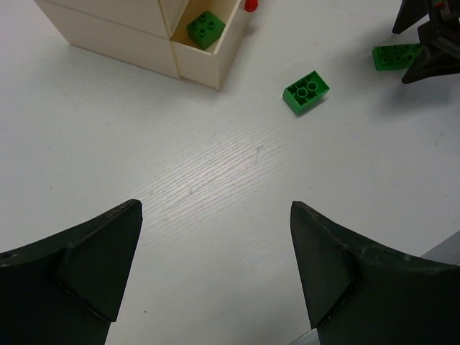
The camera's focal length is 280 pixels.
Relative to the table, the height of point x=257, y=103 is 0.0 cm.
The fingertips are 19.1 cm off the table.
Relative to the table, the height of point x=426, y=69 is 4.6 cm.
